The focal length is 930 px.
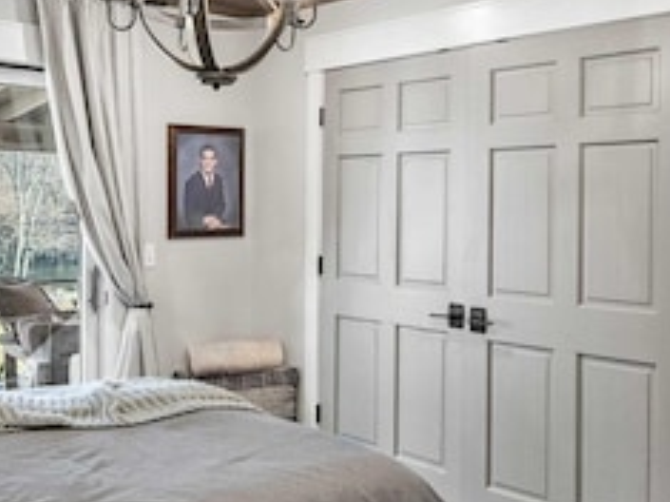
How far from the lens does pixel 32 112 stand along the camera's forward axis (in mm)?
4294

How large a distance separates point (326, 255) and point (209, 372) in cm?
83

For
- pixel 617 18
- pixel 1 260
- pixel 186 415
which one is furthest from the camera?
pixel 1 260

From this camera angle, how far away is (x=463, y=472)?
4.19 metres

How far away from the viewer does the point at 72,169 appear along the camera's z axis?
4.23 m

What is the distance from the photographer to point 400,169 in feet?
14.4

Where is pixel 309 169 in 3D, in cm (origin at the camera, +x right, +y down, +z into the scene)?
(-14, -42, 480)

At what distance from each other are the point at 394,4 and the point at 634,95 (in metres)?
1.33

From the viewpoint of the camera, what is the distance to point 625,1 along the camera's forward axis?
3517 millimetres

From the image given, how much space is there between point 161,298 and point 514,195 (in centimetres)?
185

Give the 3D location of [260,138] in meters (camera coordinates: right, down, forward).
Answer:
(-0.41, -0.61, 5.01)

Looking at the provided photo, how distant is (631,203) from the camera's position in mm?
3569

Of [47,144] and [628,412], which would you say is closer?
[628,412]

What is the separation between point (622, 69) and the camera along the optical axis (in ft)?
11.7

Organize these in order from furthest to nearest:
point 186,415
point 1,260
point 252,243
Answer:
point 252,243
point 1,260
point 186,415

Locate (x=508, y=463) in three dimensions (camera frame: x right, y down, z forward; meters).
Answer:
(0.73, 0.89, 4.00)

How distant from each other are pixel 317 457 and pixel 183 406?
25.6 inches

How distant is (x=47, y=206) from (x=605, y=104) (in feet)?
8.35

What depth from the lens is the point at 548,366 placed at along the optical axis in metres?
3.84

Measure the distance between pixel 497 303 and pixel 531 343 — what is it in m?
0.23

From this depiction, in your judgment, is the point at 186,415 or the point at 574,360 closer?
the point at 186,415

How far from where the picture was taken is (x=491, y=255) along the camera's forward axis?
4.01 m

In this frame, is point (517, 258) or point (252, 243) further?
point (252, 243)
